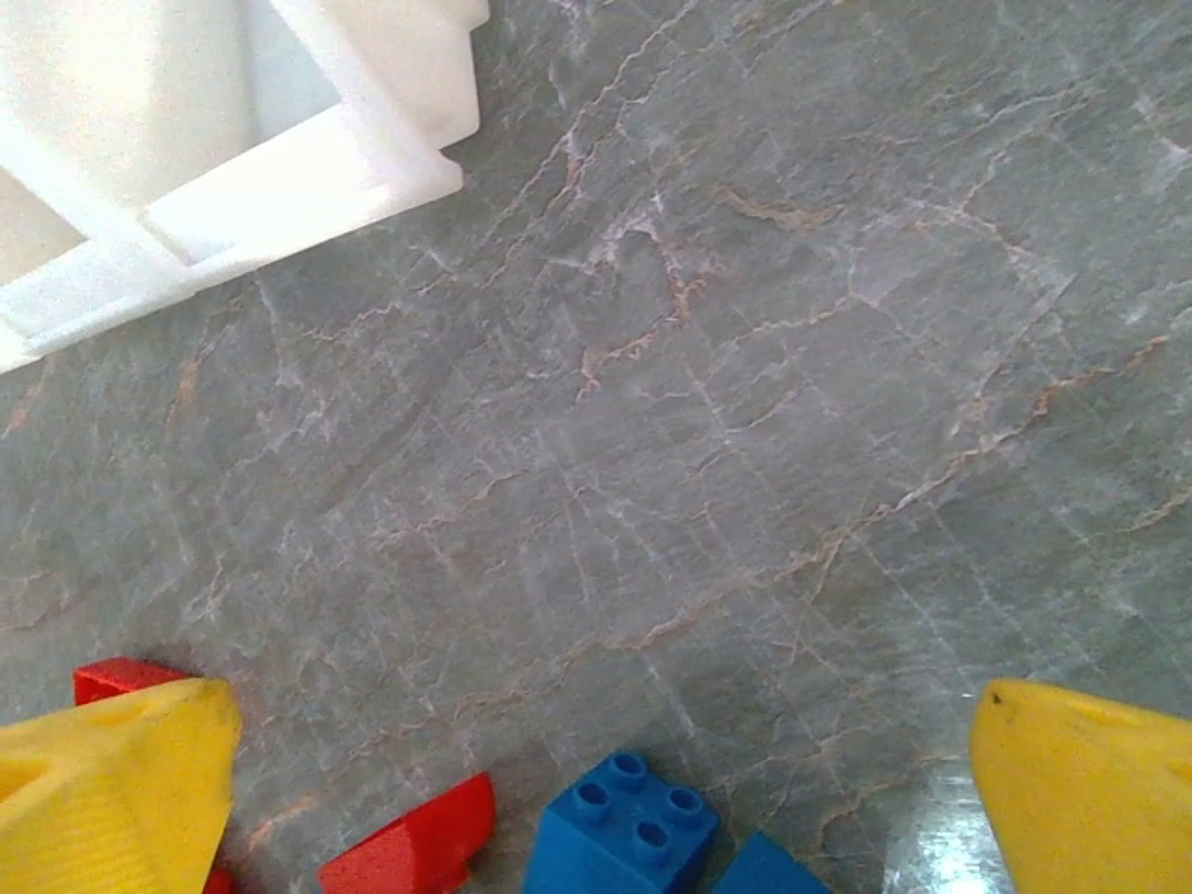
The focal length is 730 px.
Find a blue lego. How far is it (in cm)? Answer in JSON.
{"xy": [623, 833], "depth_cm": 16.2}
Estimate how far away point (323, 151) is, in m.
0.178
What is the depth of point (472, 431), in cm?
21.2
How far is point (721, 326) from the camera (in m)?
0.170
